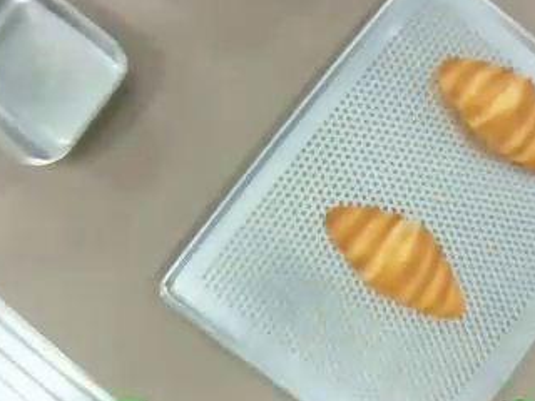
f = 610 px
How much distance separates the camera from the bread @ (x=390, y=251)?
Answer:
That's 49.9 centimeters.
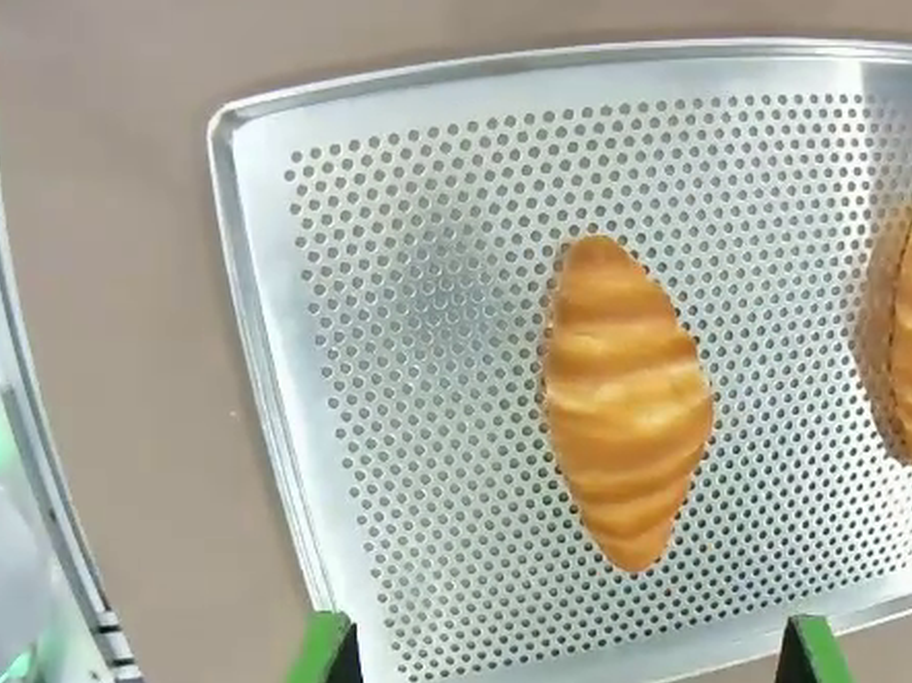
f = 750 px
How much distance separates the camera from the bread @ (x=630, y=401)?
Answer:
That's 28.5 centimeters.
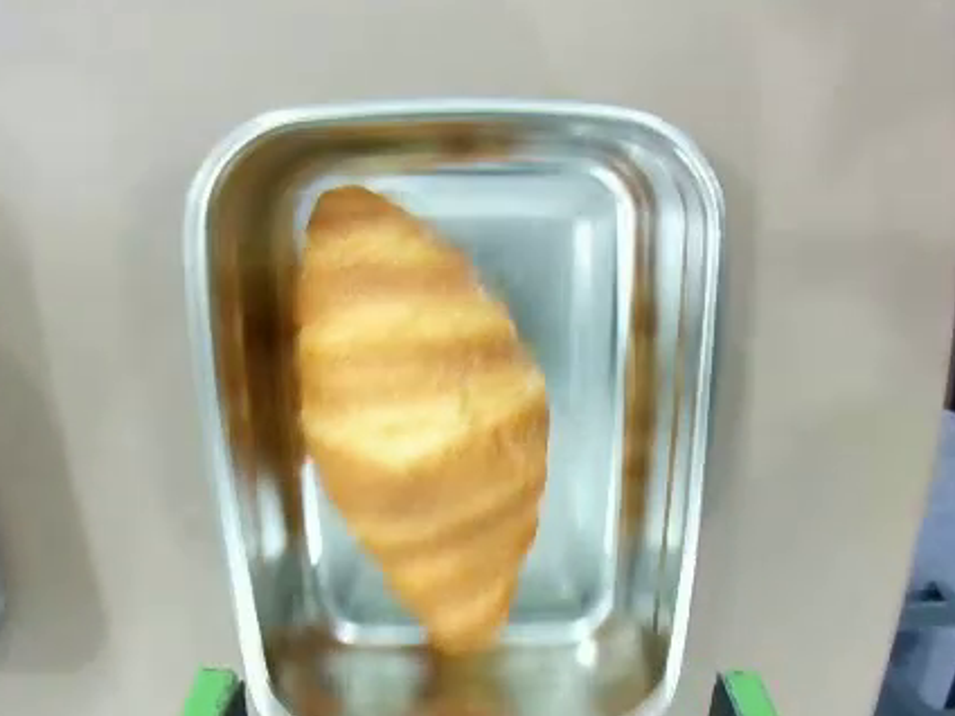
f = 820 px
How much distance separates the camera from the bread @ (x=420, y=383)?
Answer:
That's 20.6 centimeters.
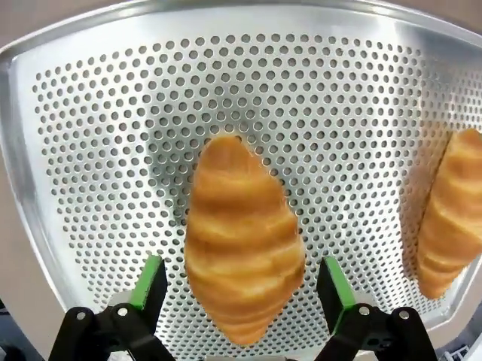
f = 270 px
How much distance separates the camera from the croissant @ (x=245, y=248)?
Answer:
That's 12.7 centimeters.
